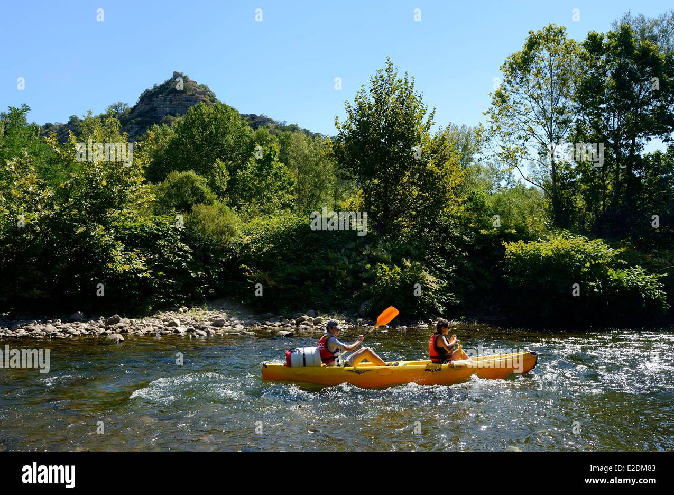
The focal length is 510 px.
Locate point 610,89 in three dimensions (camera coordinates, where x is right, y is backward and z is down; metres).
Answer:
(12.30, -22.64, -7.11)

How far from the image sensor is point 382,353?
40.2 feet

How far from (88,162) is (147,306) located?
4.95m

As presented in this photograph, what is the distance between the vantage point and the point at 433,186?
21.2 meters

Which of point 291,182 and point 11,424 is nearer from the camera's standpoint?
point 11,424

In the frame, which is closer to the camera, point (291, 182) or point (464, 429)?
point (464, 429)

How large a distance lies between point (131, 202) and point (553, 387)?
13.9 metres

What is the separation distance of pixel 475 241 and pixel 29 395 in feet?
55.7

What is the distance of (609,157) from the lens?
76.6 ft

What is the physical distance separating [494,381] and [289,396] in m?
4.01

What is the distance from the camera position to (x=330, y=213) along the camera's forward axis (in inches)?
846

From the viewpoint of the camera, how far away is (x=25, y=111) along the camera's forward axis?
119 feet

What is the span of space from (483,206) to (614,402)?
15.3m

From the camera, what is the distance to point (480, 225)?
21.8 metres

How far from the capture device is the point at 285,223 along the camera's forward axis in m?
20.5

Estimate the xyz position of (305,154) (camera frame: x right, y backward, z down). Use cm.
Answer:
(-300, -4793, -885)

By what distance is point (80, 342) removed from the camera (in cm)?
1296

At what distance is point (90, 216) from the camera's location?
53.2 feet

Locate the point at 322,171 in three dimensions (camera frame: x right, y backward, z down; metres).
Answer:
(-1.31, -46.62, -7.05)

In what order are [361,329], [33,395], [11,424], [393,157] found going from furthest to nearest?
1. [393,157]
2. [361,329]
3. [33,395]
4. [11,424]

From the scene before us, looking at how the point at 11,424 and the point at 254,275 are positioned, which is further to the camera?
the point at 254,275

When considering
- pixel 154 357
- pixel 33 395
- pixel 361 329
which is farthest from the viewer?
pixel 361 329

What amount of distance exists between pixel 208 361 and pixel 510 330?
30.3ft
